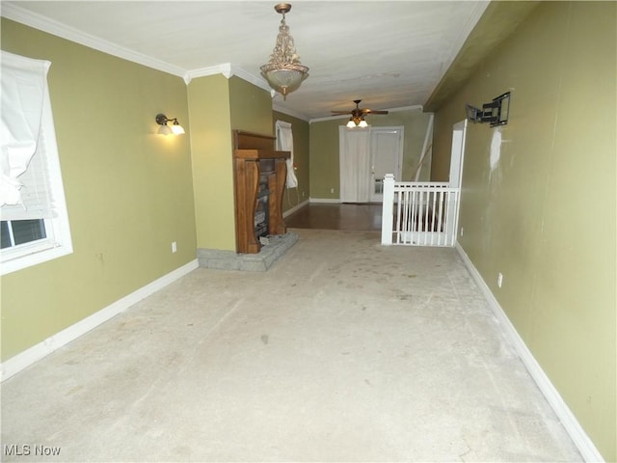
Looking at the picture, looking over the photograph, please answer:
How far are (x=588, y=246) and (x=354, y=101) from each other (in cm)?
577

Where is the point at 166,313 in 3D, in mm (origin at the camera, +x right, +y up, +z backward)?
(-1308, -750, -3148)

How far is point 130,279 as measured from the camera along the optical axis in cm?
331

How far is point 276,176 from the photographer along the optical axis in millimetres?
5090

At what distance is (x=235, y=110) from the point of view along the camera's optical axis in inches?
160

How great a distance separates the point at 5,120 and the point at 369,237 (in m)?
4.76

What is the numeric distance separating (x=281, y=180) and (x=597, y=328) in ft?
13.5

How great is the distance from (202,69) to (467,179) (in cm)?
359

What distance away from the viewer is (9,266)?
223 cm

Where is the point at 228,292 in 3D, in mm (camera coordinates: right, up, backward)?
(-834, -642, -3590)

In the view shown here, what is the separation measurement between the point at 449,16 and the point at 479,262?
2.40m

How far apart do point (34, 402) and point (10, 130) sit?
65.0 inches

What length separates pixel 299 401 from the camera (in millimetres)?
1995

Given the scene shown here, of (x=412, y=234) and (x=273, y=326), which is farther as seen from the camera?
(x=412, y=234)

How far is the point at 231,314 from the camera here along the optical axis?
3.10 meters

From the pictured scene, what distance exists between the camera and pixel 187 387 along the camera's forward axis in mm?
2125

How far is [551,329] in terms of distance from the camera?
201 cm

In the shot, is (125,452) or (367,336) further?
(367,336)

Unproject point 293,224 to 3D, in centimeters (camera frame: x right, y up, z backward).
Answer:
(-31, 15, -702)

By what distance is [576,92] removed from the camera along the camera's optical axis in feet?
6.03

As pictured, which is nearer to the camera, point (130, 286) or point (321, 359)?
point (321, 359)

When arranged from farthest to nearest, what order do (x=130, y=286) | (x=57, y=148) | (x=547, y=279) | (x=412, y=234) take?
(x=412, y=234) → (x=130, y=286) → (x=57, y=148) → (x=547, y=279)

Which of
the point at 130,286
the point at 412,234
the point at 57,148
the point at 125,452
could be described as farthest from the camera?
the point at 412,234
